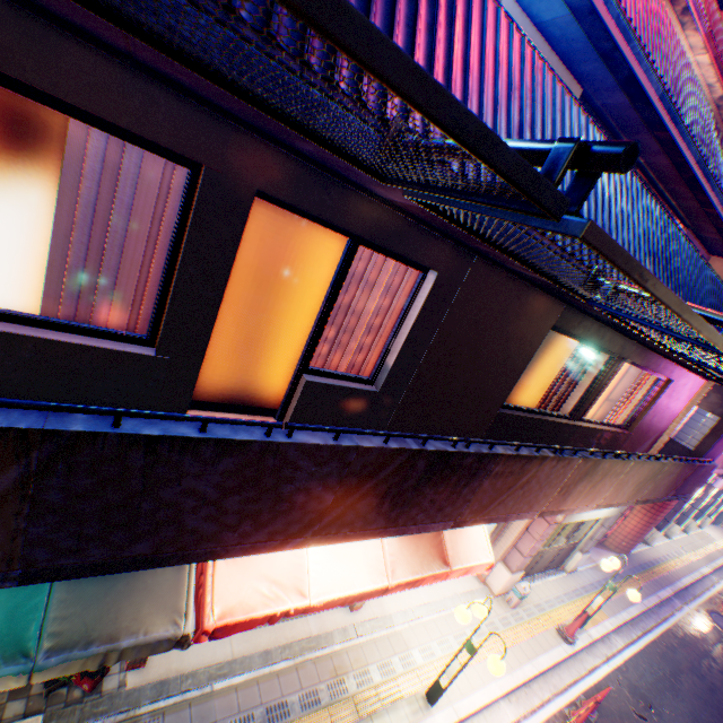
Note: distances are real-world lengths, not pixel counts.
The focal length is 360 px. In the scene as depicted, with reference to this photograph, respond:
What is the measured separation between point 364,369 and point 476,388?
1900 millimetres

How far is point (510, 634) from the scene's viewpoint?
8.73 meters

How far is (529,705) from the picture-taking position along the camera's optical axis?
24.9 feet

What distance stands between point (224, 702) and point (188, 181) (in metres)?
7.09

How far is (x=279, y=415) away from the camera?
14.3ft

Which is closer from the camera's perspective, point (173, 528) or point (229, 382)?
point (173, 528)

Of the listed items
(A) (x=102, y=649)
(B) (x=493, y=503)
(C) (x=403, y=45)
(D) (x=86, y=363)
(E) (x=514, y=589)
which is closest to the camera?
(C) (x=403, y=45)

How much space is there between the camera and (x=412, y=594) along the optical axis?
28.2 feet

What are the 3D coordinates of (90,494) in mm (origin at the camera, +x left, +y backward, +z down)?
(1595, -2131, 782)

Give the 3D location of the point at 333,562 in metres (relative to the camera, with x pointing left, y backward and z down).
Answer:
(0.38, -4.98, 2.76)

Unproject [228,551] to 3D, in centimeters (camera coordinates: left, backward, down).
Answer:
(108, -293, 154)

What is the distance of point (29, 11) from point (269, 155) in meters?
1.43

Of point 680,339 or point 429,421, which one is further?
point 429,421

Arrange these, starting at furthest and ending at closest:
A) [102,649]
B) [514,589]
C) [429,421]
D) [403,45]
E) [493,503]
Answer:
[514,589] → [429,421] → [493,503] → [102,649] → [403,45]

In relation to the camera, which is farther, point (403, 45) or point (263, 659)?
point (263, 659)

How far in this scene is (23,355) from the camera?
2781 mm

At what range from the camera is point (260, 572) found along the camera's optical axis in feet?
14.5

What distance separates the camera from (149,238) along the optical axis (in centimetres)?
306

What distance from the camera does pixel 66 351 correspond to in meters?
2.90

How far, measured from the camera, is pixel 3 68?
2076mm

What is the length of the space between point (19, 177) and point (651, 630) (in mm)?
17592

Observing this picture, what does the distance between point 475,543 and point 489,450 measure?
3.57 m

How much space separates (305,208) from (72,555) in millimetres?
3028
